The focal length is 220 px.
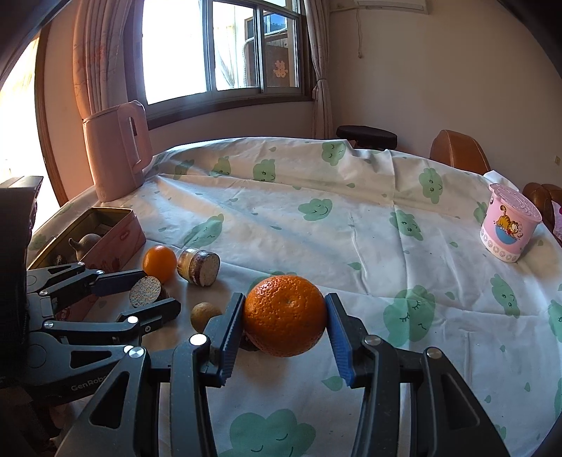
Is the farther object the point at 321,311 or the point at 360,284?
the point at 360,284

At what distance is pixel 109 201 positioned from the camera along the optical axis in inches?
14.75

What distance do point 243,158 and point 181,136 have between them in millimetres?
1050

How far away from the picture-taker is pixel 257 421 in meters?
0.099

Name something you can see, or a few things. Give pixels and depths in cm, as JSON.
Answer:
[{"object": "tablecloth", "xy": [351, 229], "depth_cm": 24.5}]

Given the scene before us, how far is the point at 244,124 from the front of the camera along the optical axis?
144.7 centimetres

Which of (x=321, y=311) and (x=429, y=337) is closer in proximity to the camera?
(x=321, y=311)

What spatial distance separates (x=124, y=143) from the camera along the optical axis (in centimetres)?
34.2

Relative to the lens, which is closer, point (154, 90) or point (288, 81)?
point (154, 90)

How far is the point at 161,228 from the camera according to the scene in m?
0.270

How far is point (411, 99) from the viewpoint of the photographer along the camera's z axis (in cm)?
154.4

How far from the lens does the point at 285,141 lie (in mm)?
372

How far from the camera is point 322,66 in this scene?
161.2cm

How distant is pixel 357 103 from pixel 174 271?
8.185 feet

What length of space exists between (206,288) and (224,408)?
0.358 ft

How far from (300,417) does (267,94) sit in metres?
1.976

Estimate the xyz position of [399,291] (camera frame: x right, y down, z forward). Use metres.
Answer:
(0.102, 0.044, 0.167)

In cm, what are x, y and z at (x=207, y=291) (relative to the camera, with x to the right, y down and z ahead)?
(-6.8, 4.5, 18.3)
